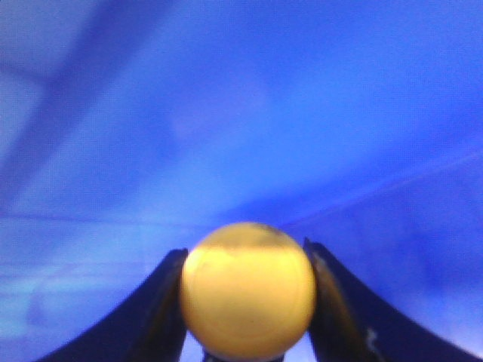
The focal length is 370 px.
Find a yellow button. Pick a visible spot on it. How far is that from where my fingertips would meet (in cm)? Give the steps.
Where the fingertips would meet: at (248, 274), depth ≈ 11.7 cm
Yellow button: at (247, 292), depth ≈ 9.3 cm
Ahead = object depth − fingertip depth = 9.3 − 11.7 = -2.4 cm
Right of the fingertips ≈ -0.1 cm
Down from the fingertips ≈ -0.2 cm
Straight-line distance = √(ahead² + right² + down²) = √((-2.4)² + (-0.1)² + (-0.2)²) = 2.4 cm
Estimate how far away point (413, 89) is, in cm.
9.1
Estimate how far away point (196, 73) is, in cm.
7.3
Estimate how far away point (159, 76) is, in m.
0.073
